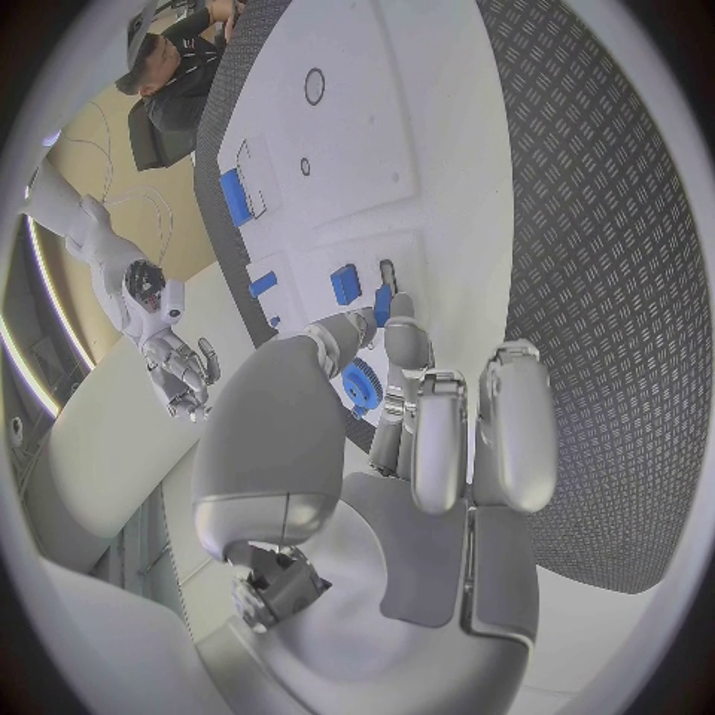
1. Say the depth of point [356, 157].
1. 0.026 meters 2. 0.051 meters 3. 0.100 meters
3
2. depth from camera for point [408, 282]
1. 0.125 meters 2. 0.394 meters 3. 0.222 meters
1
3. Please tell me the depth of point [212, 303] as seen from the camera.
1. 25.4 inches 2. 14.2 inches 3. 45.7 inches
3
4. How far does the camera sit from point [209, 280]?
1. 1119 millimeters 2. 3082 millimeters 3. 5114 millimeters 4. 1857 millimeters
1
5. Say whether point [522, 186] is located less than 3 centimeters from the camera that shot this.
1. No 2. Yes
1
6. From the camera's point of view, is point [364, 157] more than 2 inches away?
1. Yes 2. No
1
